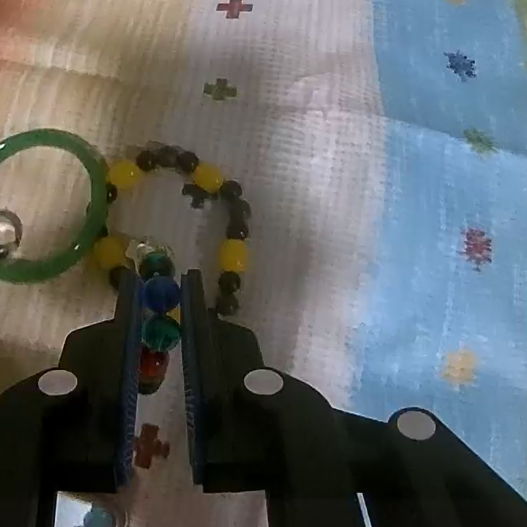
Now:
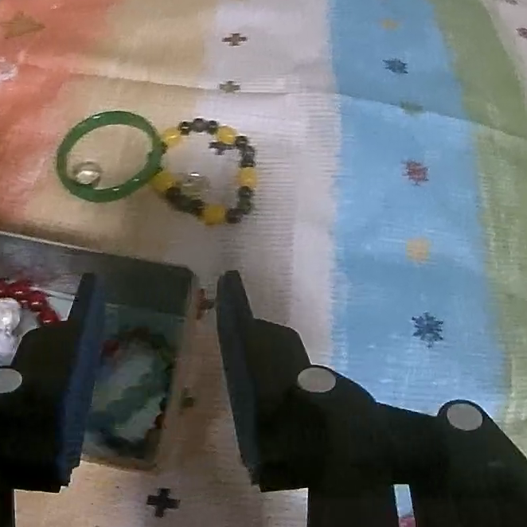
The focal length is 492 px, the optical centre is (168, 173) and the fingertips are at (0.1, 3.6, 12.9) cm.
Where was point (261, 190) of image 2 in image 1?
[255, 278]
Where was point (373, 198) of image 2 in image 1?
[415, 292]
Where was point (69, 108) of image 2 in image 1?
out of view
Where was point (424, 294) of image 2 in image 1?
[458, 429]
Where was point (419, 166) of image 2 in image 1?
[482, 238]
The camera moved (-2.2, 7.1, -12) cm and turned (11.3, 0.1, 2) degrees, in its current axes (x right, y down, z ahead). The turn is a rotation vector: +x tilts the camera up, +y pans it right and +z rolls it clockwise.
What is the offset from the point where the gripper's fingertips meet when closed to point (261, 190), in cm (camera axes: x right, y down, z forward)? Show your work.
Same point in image 1: (255, 278)
Lens distortion: small
Corrected for the turn = (255, 278) rotated by (-11.3, -0.1, -2) degrees = (265, 382)
Shift in y = 382 - 190 = 192 px
Pixels from centre = 382 - 173 = 209 px
Depth = (focal length × move down - pixels from centre × move ahead) / shift = (492 × 7.1 - 209 × (-12)) / 192 = (3493.2 - (-2508)) / 192 = 6001.2 / 192 = 31.3 cm
Right of the camera = (x - centre x) × depth / focal length = (261 - 168) × 31.3 / 492 = 5.9 cm
Down from the camera = (y - centre y) × depth / focal length = (190 - 173) × 31.3 / 492 = 1.1 cm
From the fingertips = (right, down, depth) - fingertips = (5.9, 1.1, 31.3) - (0.1, 3.6, 12.9) = (5.8, -2.5, 18.4) cm
Between the fingers? no
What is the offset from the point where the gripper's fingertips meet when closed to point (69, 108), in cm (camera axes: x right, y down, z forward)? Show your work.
Same point in image 1: out of view, so can't triangulate
Depth by eye ≈ 35.4 cm
Right of the camera = (x - centre x) × depth / focal length = (69 - 168) × 35.4 / 492 = -7.1 cm
Down from the camera = (y - centre y) × depth / focal length = (108 - 173) × 35.4 / 492 = -4.7 cm
From the fingertips = (right, down, depth) - fingertips = (-7.1, -4.7, 35.4) - (0.1, 3.6, 12.9) = (-7.2, -8.3, 22.5) cm
Between the fingers? no
